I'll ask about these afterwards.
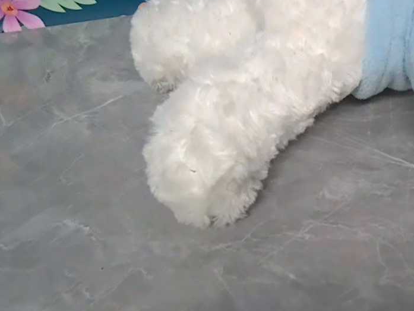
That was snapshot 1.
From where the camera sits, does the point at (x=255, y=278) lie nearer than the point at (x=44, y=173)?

yep

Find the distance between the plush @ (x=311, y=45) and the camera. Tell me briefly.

Roughly 21.1 centimetres.

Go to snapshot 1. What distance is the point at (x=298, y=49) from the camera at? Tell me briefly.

21.3 centimetres, roughly.

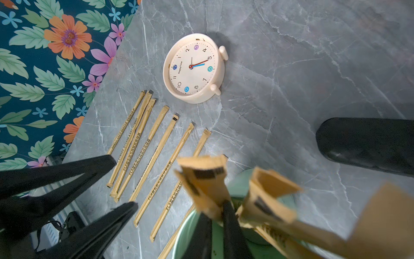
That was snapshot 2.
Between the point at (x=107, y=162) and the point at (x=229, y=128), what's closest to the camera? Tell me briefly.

The point at (x=107, y=162) is in front.

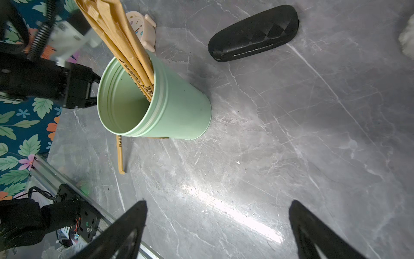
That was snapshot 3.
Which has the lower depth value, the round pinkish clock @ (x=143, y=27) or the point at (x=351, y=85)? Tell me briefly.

Going with the point at (x=351, y=85).

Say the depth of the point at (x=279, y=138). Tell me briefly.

25.2 centimetres.

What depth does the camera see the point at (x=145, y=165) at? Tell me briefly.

Around 35.1 centimetres.

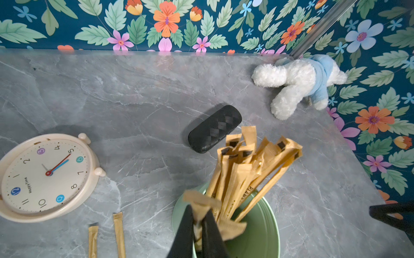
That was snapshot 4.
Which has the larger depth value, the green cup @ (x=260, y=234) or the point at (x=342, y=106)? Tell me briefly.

The point at (x=342, y=106) sits farther back.

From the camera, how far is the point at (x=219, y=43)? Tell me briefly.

Estimated at 50.0 centimetres.

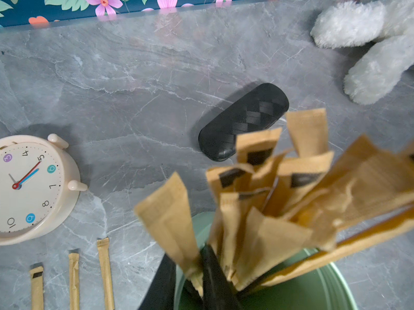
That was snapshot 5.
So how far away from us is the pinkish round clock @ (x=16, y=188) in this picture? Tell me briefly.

About 19.1 centimetres.

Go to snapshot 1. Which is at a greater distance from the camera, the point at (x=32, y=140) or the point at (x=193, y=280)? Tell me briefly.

Farther: the point at (x=32, y=140)

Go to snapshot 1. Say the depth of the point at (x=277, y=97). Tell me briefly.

Maybe 21.1 centimetres.

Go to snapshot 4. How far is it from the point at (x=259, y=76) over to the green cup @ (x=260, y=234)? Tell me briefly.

Around 42.4 centimetres.

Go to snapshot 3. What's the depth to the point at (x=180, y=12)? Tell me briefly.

Roughly 37.2 centimetres from the viewpoint.

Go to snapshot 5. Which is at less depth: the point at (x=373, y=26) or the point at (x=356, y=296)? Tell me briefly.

That's the point at (x=356, y=296).

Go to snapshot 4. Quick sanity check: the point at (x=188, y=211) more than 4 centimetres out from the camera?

yep

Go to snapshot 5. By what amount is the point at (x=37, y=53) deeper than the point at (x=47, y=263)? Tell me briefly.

My estimate is 7.3 centimetres.

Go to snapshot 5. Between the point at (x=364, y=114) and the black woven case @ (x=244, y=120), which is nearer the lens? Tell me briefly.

That's the black woven case @ (x=244, y=120).

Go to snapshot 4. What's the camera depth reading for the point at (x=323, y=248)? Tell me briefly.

Roughly 33.6 centimetres from the viewpoint.

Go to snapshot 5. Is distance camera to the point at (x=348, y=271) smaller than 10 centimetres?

nope

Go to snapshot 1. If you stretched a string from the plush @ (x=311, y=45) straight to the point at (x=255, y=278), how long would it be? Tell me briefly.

Just about 11.8 centimetres.

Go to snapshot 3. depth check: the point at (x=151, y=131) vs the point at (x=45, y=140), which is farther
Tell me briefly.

The point at (x=45, y=140) is further.

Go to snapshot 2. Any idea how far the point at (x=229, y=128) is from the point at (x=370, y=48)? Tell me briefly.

roughly 23.6 centimetres

